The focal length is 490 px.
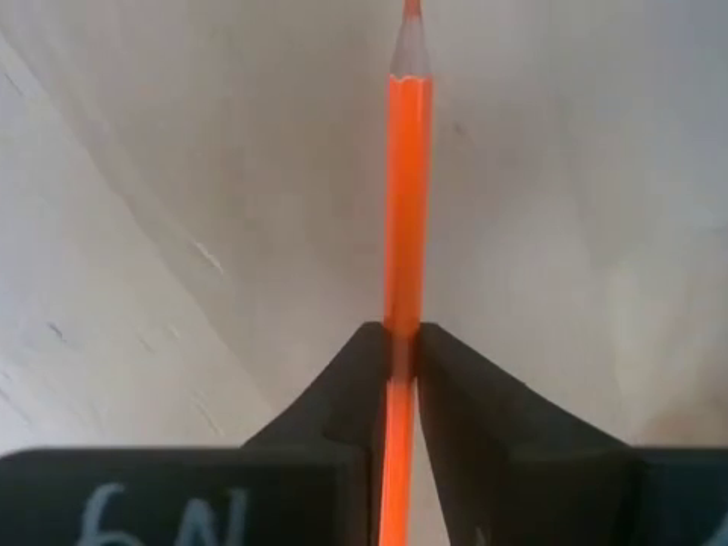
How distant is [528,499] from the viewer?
54 millimetres

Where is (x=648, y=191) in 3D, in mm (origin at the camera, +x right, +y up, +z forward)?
(68, 19, 118)

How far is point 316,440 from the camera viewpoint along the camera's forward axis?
0.193ft

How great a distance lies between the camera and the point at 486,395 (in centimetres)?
7.2

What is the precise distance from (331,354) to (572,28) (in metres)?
0.092

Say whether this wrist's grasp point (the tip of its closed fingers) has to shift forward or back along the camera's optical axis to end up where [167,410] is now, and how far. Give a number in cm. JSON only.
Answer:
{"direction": "forward", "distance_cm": 2.3}

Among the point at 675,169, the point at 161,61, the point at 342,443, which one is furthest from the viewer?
the point at 675,169

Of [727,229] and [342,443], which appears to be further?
[727,229]

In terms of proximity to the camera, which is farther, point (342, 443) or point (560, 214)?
point (560, 214)

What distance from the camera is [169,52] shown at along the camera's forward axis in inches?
3.64

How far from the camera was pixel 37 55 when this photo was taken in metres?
0.090

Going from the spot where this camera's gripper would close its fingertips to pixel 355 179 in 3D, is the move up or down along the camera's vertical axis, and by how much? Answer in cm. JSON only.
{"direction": "up", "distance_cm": 3.9}

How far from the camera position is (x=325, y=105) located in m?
0.100

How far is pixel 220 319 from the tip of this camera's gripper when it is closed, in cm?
4.5

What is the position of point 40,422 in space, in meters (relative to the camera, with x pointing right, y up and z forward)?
(-0.088, -0.041, 0.129)

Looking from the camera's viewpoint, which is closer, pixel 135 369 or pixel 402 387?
pixel 402 387

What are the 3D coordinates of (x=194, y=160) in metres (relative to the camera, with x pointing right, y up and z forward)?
(-0.036, 0.024, 0.102)

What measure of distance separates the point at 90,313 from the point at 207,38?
0.069 m

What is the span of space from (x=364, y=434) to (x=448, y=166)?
67mm

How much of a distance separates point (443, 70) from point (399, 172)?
0.022 meters

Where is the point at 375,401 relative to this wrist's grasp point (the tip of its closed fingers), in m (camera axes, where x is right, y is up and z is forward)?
(-0.006, 0.000, -0.038)

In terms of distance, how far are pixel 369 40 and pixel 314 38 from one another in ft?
0.035

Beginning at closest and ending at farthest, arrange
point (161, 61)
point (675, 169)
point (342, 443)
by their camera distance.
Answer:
point (342, 443), point (161, 61), point (675, 169)

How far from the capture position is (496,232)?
0.388 ft

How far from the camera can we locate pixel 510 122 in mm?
106

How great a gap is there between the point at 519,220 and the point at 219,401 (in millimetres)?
91

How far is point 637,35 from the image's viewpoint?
101 millimetres
